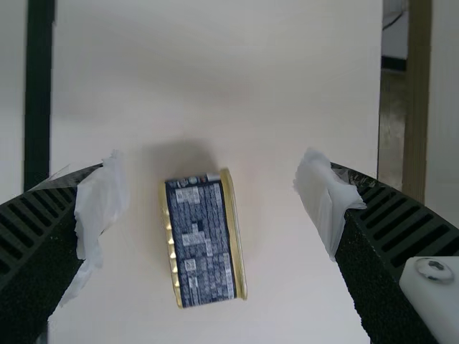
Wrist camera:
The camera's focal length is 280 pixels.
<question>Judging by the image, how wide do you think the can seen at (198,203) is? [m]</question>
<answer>0.050 m</answer>
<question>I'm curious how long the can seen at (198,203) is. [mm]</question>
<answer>89 mm</answer>
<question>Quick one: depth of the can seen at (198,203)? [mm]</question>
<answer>192 mm</answer>
